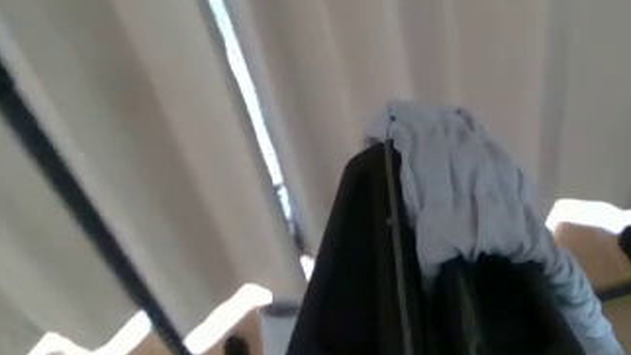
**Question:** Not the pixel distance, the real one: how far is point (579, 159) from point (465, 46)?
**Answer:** 33.6 cm

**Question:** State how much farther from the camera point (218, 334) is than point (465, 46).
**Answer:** 32.0 cm

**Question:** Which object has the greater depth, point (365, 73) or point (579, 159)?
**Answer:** Point (579, 159)

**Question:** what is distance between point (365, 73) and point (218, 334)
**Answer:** 58.8 cm

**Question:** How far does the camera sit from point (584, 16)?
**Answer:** 84.2 cm

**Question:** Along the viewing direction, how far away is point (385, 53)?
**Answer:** 84.1 cm

